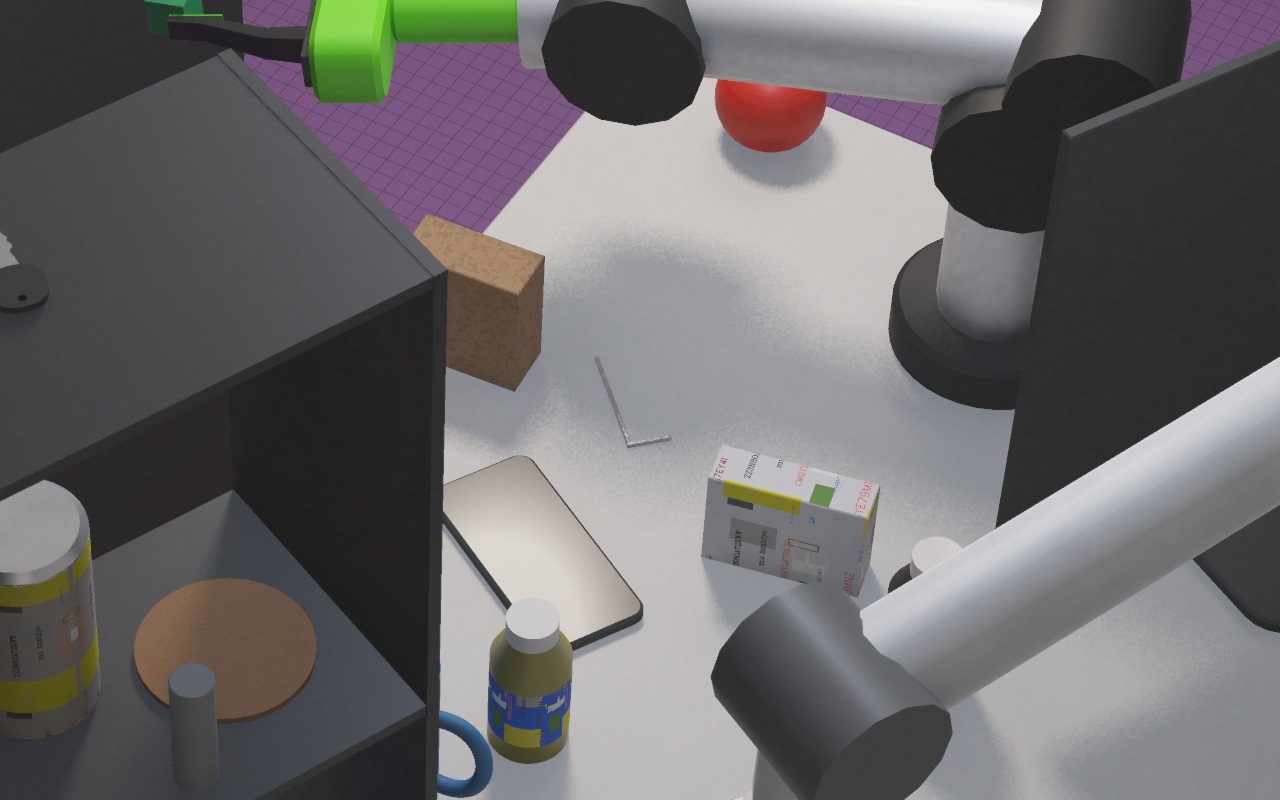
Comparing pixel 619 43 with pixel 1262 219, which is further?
pixel 619 43

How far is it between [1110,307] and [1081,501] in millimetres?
266

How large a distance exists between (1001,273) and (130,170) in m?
0.82

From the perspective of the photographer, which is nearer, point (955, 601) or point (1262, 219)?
point (955, 601)

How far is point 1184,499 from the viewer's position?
6.641ft

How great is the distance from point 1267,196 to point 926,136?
1.84 metres

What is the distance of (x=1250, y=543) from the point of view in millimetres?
2495

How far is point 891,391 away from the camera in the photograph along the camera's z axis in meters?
2.58

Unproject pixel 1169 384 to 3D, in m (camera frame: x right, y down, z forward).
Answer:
(0.298, -0.009, 2.354)

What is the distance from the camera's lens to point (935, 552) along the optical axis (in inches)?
92.52

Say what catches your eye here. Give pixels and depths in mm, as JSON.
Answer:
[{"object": "coaster", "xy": [231, 643], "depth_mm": 2025}]

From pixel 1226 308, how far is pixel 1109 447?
10.4cm

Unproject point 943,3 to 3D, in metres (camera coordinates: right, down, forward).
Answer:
(0.177, -0.231, 2.429)

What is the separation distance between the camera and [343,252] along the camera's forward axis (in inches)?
70.90

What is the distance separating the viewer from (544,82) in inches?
162.96

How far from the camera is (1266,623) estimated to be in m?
2.46

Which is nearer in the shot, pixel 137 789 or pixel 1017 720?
pixel 137 789

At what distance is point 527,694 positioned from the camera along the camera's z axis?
232.3cm
